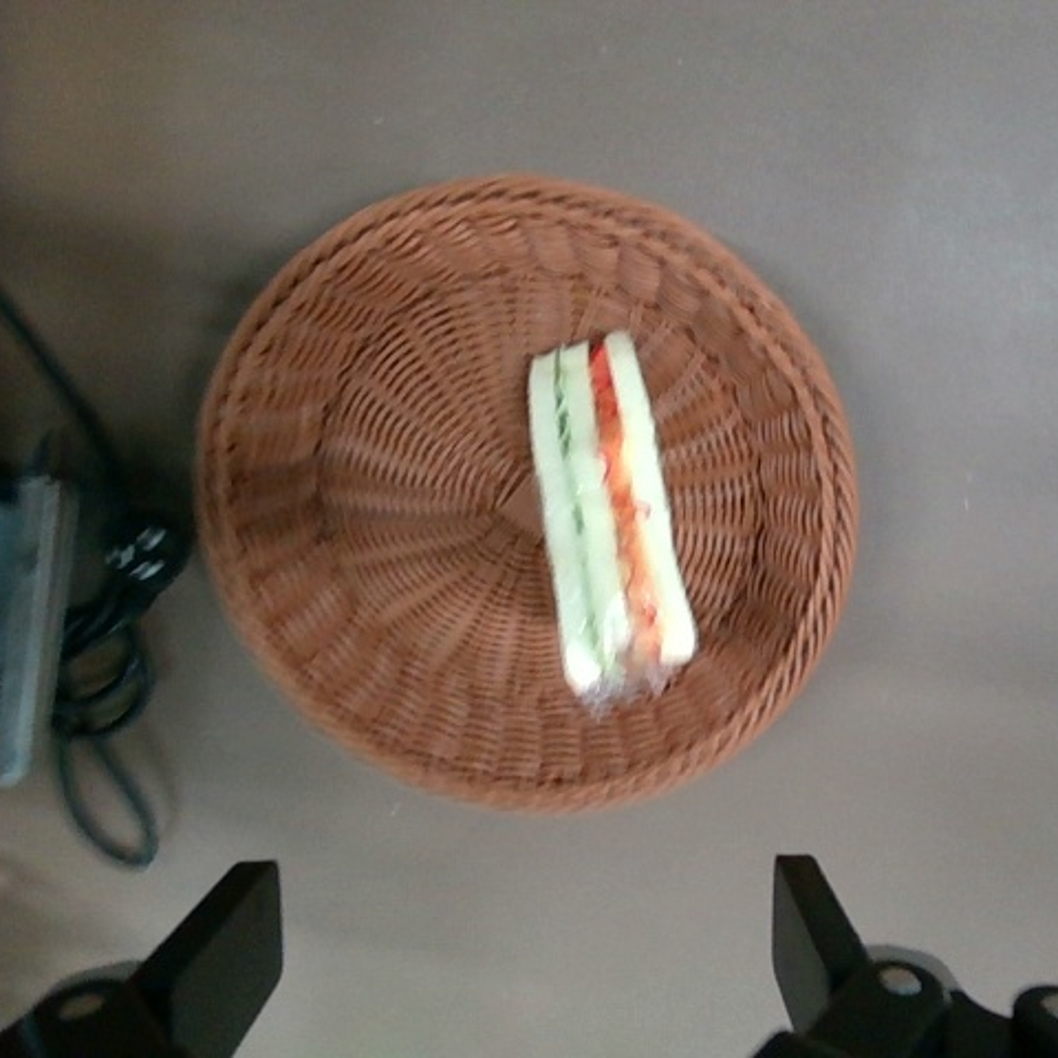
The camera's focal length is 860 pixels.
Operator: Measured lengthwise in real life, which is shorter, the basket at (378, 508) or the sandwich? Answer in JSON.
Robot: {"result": "sandwich"}
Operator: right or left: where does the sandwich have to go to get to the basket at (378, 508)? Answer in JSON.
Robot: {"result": "left"}
